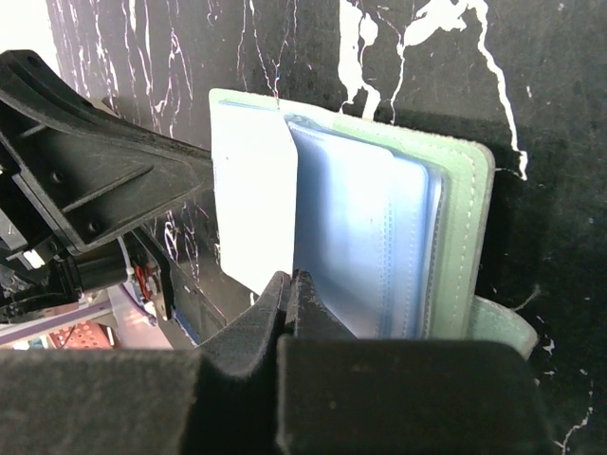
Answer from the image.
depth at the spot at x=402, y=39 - 4.5 inches
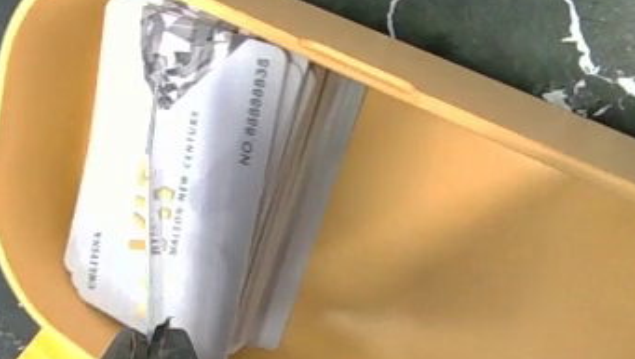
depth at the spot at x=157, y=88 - 7.7 inches
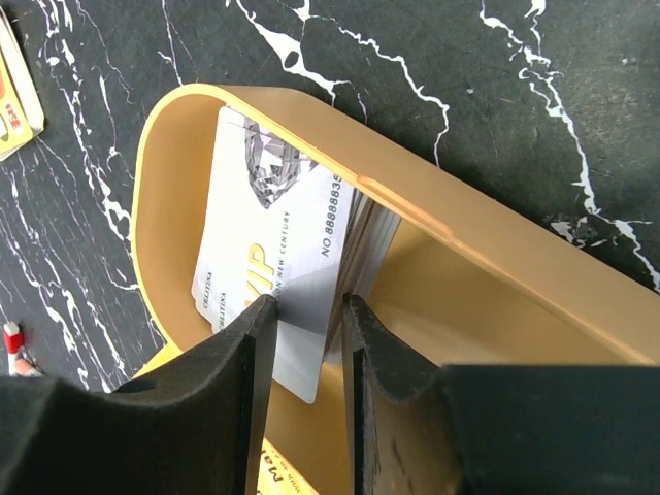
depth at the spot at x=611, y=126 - 4.1 inches
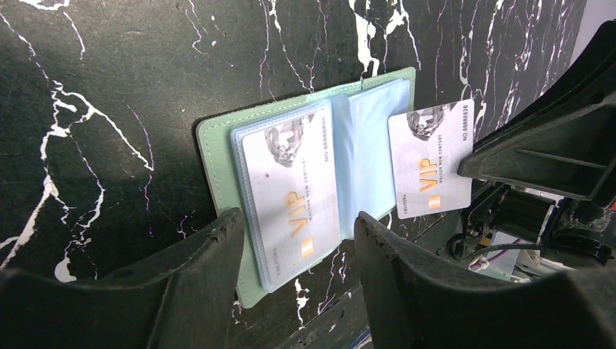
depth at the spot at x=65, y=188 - 4.2 inches
